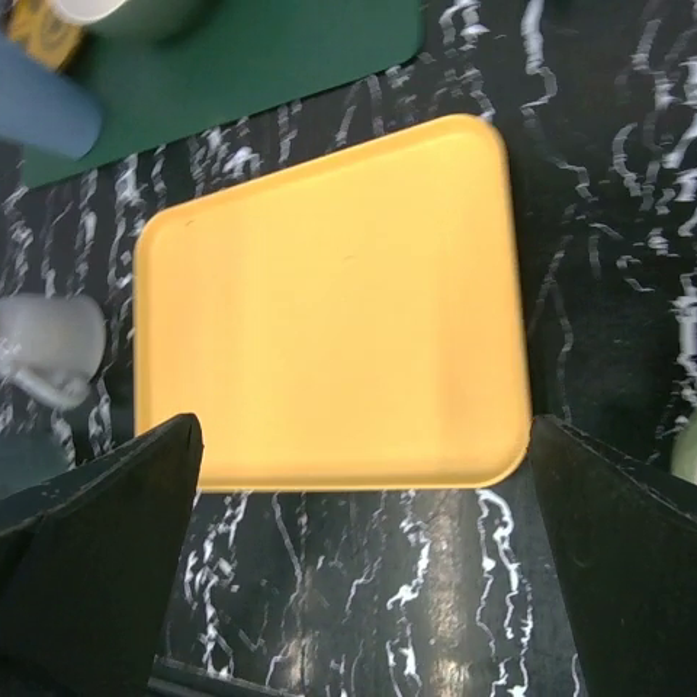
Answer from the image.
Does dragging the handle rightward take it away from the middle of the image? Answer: no
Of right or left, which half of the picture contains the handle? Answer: left
